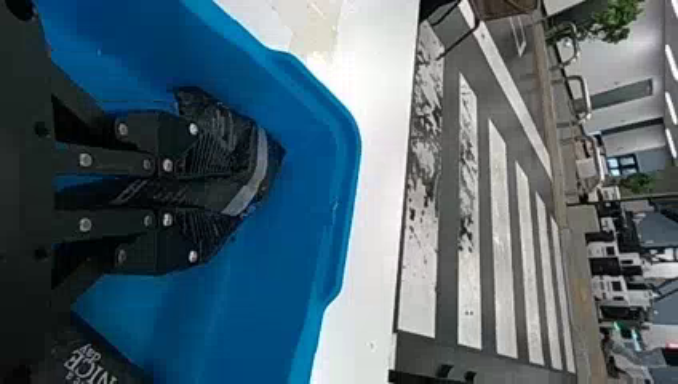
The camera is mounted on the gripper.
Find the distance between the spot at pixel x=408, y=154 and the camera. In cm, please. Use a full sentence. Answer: The camera sees the spot at pixel x=408, y=154 at a depth of 206.8 cm.
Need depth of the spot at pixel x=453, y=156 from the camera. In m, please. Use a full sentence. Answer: The distance from the camera to the spot at pixel x=453, y=156 is 2.615 m.
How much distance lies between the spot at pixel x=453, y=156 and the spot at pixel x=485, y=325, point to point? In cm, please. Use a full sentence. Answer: The distance separating the spot at pixel x=453, y=156 and the spot at pixel x=485, y=325 is roughly 127.7 cm.
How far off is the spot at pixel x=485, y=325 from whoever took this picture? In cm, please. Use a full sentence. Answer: The spot at pixel x=485, y=325 appears at a camera distance of 254.2 cm.
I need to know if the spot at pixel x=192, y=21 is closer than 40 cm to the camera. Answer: Yes
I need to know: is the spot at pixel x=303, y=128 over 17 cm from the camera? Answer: Yes
